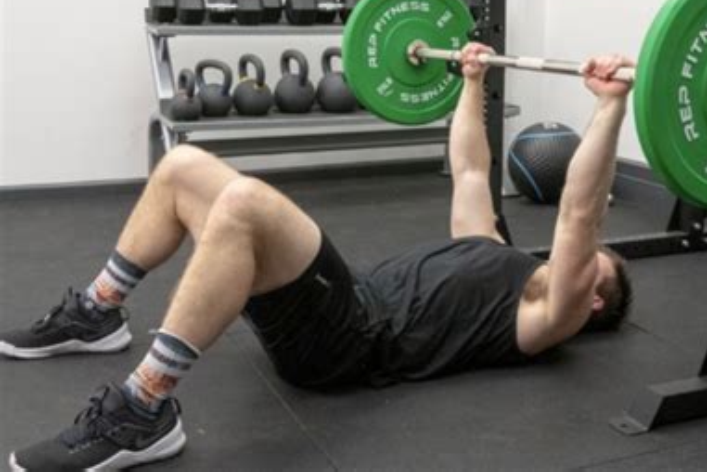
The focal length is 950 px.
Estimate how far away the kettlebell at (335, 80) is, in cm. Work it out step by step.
Opposite edges: (326, 48), (347, 113)
Physical size: about 30.8 cm
Apparent size = sqrt((347 - 326)^2 + (113 - 48)^2) = 68 px
Distance from the camera = focal length * physical size / apparent size = 950 * 30.8 / 68 = 430.3 cm
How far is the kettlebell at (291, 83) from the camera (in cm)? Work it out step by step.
Opposite edges: (297, 49), (292, 113)
Physical size: about 28.5 cm
Apparent size = sqrt((297 - 292)^2 + (113 - 49)^2) = 64 px
Distance from the camera = focal length * physical size / apparent size = 950 * 28.5 / 64 = 423.0 cm
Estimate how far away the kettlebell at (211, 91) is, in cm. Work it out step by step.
Opposite edges: (213, 59), (213, 117)
Physical size: about 24.7 cm
Apparent size = 117 - 59 = 58 px
Distance from the camera = focal length * physical size / apparent size = 950 * 24.7 / 58 = 404.6 cm
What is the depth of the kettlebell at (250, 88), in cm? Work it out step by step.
Opposite edges: (252, 53), (252, 116)
Physical size: about 27.3 cm
Apparent size = 116 - 53 = 63 px
Distance from the camera = focal length * physical size / apparent size = 950 * 27.3 / 63 = 411.7 cm
